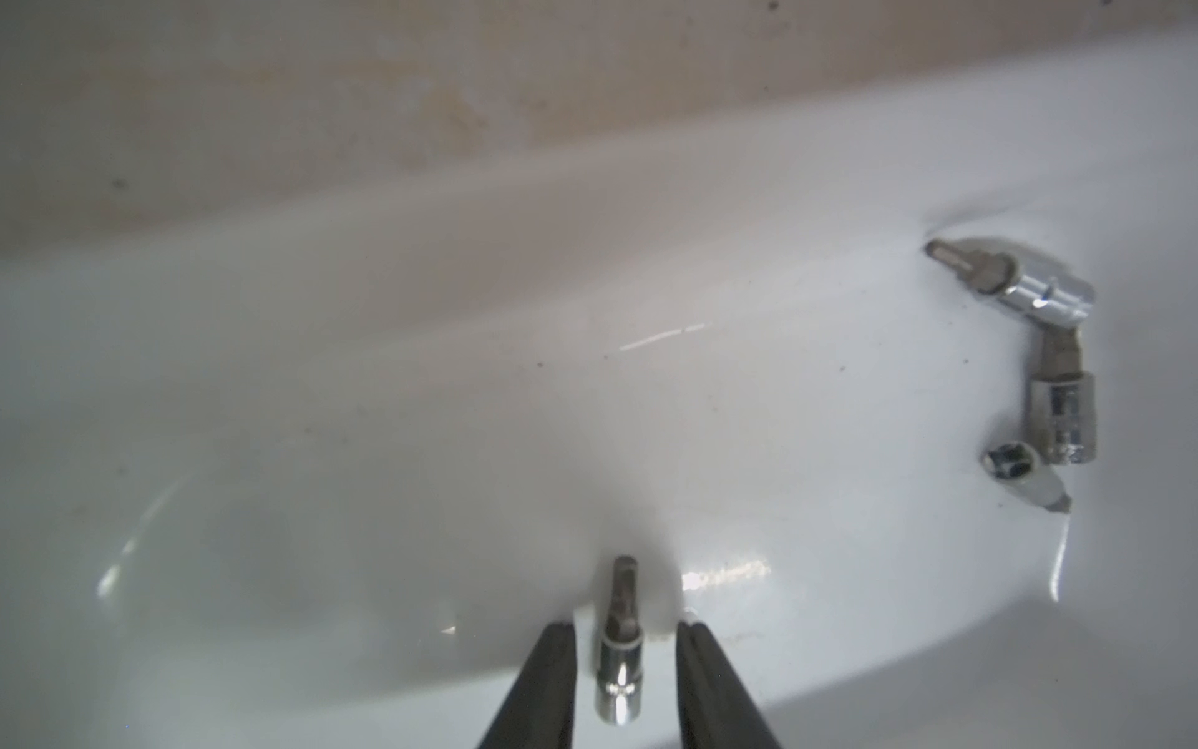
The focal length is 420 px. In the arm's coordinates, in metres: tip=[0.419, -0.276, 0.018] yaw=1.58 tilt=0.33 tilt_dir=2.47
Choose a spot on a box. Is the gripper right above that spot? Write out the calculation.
Box: at (388, 388)
Going straight down, the gripper lands at: (609, 626)
Offset right in the picture ~ -0.040 m
Offset up in the picture ~ 0.053 m
Picture right, in the arm's axes = (cos(yaw), sin(yaw)) = (cos(1.58), sin(1.58)) = (-0.009, 1.000)
Picture up, in the arm's axes = (-sin(yaw), cos(yaw)) = (-1.000, -0.009)
Move = offset right * picture right + offset up * picture up = -0.040 * (-0.009, 1.000) + 0.053 * (-1.000, -0.009) = (-0.053, -0.040) m
Goal = tip + move = (0.419, -0.276) + (-0.053, -0.040) = (0.366, -0.316) m
Distance to move = sqrt((-0.053)**2 + (-0.040)**2) = 0.066 m
Lined up (within 0.02 m)? 0.066 >= 0.02, so no
